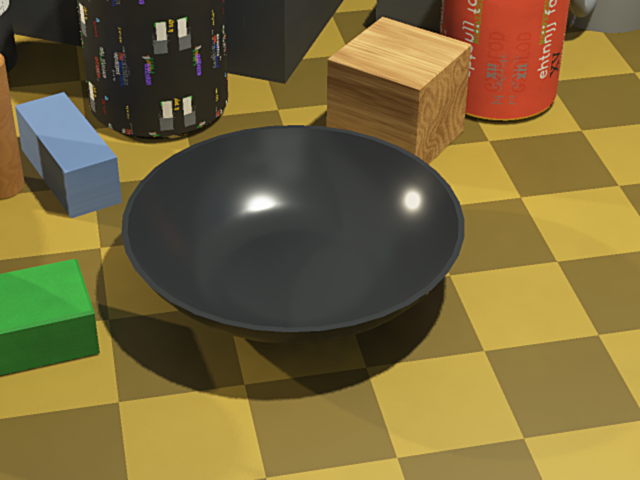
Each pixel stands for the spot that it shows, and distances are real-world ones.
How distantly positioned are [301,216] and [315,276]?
0.05 metres

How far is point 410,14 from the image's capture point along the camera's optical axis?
832 mm

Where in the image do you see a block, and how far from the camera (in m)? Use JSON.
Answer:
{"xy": [69, 154], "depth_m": 0.685}

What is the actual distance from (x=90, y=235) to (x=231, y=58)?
18.1cm

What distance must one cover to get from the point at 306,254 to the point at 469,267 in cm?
8.4

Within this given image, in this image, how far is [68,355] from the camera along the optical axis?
0.60 metres

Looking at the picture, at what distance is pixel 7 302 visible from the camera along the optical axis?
593 millimetres

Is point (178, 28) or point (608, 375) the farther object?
point (178, 28)

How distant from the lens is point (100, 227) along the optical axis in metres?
0.68

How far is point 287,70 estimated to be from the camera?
0.80 meters

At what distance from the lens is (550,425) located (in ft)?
1.87

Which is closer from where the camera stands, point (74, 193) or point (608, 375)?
point (608, 375)

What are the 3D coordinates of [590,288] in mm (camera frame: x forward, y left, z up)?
(647, -137, -24)

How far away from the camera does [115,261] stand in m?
0.66

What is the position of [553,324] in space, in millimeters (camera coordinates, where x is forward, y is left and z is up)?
(625, -114, -41)

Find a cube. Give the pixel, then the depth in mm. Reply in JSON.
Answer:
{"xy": [400, 87], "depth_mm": 692}

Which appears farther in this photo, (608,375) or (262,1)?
(262,1)

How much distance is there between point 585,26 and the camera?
859 mm

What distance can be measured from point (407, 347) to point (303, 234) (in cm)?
9.7
